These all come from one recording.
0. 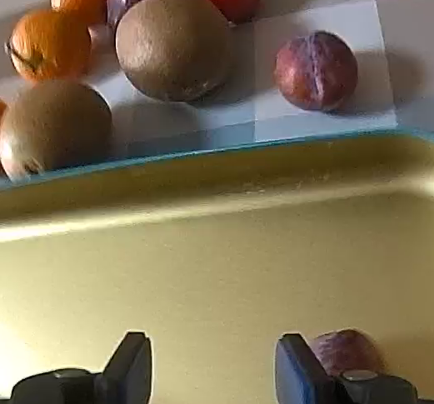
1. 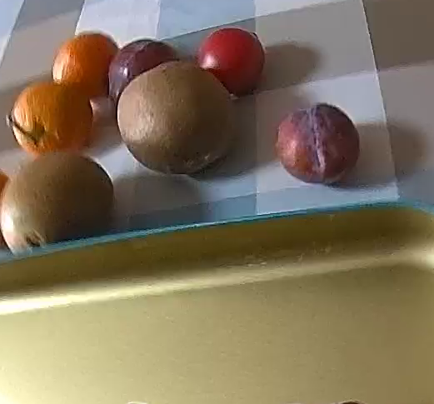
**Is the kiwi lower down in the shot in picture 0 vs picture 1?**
No.

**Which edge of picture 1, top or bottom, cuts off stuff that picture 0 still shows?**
Bottom.

